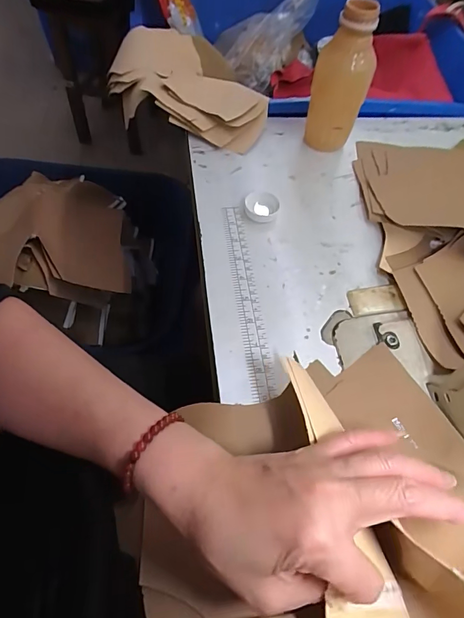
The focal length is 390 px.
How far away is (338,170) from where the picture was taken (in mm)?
506

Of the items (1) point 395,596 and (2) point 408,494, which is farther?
(1) point 395,596

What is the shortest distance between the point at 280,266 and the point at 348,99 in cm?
22.9

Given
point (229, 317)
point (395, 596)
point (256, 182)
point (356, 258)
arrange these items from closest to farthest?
1. point (395, 596)
2. point (229, 317)
3. point (356, 258)
4. point (256, 182)

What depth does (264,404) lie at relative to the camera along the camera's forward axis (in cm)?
32.8

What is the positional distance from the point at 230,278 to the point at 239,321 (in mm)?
51

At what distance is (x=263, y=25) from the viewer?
772 mm

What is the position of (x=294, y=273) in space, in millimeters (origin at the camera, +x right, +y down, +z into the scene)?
(64, -36, 407)

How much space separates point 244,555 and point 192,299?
791 mm

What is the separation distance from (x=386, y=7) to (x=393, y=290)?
2.629 feet

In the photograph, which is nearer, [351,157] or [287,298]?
[287,298]

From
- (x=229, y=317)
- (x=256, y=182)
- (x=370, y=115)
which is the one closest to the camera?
(x=229, y=317)

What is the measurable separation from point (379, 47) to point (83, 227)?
2.242 ft

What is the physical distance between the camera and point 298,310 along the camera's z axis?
382 mm

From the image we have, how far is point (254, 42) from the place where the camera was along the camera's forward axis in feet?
2.558

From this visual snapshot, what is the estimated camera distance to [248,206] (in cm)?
44.5

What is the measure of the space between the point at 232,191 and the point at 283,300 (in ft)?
0.530

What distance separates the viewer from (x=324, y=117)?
48.7cm

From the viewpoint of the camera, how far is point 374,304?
15.16 inches

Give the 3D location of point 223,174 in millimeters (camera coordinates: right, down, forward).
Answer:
(-10, -166, 487)

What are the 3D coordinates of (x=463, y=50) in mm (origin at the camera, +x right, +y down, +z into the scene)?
(423, -474, 720)

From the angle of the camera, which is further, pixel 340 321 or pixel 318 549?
pixel 340 321

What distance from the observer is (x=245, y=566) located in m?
0.194
